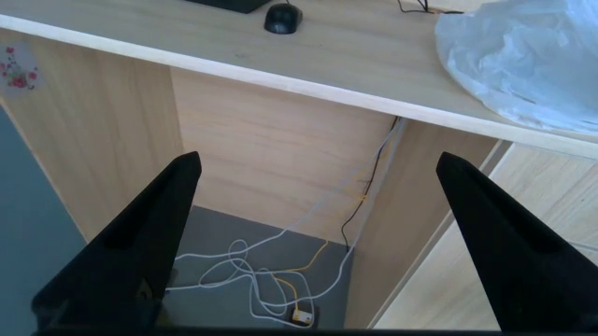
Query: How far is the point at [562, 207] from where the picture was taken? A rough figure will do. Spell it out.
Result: Thirty-eight centimetres
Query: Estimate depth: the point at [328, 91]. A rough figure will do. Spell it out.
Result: Thirty-four centimetres
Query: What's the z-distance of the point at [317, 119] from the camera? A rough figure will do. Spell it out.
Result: Ninety-two centimetres
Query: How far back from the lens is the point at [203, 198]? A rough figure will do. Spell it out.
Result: One hundred twenty-nine centimetres
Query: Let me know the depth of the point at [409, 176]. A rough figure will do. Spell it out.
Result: Seventy-two centimetres
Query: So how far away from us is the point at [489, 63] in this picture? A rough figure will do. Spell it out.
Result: Thirty-five centimetres
